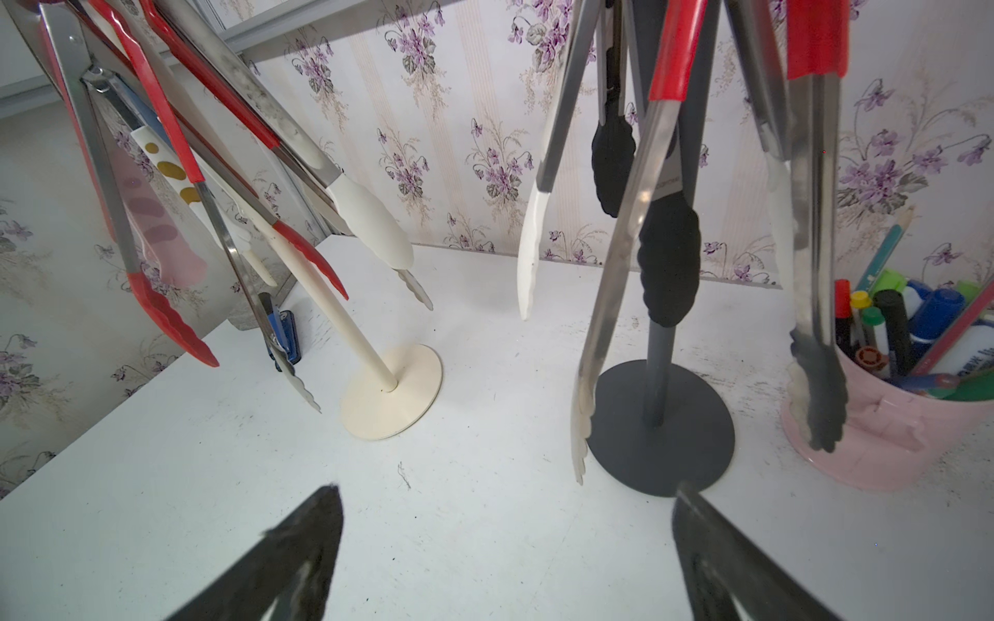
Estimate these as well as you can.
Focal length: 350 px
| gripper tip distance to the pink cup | 29 cm |
